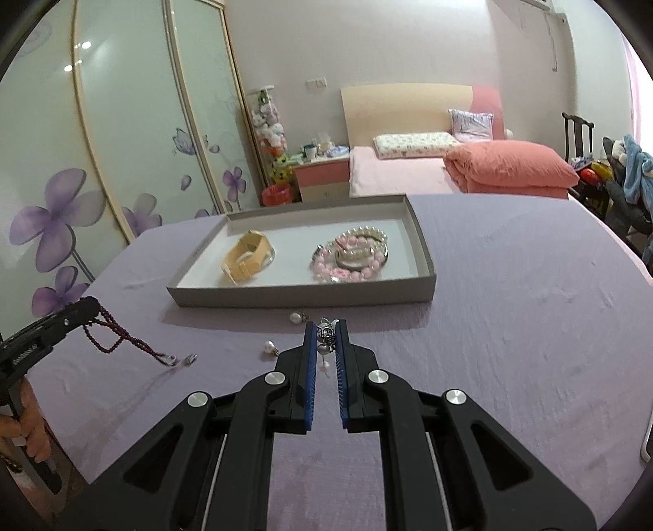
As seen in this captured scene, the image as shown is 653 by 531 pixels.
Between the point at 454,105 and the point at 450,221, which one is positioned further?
the point at 454,105

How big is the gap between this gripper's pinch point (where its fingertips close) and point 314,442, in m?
0.098

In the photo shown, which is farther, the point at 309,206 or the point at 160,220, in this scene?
the point at 160,220

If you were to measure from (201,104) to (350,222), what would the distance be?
1671mm

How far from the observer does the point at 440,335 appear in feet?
0.682

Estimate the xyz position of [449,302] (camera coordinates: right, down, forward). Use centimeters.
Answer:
(12.6, 3.9, 23.6)

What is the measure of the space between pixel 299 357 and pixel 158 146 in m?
1.475

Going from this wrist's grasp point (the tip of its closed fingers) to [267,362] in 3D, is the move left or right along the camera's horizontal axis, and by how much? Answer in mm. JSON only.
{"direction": "left", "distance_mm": 57}

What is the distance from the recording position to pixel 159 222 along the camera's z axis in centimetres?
108.9

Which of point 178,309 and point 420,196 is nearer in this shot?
point 178,309

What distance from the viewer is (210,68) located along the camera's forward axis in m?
1.347

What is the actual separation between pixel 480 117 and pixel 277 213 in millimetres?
2166

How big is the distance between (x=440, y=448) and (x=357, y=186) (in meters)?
1.395

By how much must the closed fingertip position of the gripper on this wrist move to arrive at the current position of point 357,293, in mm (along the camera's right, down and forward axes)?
(29, -9, 114)

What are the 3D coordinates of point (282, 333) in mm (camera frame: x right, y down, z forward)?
(-44, 69, 246)

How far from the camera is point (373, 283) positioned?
0.234 meters

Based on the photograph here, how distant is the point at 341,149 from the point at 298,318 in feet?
6.637

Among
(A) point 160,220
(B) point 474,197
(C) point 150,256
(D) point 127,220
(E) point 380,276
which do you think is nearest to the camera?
(E) point 380,276

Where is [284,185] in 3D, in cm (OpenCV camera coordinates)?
(-36.9, -70.4, 213.3)

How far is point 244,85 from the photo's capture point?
1.802 metres

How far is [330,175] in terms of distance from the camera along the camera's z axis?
194.4 cm

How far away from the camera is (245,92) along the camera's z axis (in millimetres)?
1835

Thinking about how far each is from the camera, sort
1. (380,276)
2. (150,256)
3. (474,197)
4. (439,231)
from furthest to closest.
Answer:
(150,256), (474,197), (439,231), (380,276)

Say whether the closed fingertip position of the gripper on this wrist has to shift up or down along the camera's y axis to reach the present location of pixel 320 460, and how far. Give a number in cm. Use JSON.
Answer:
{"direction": "down", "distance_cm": 10.3}

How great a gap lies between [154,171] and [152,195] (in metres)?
0.137

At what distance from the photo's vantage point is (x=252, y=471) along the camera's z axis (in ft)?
0.128

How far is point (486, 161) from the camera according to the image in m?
0.915
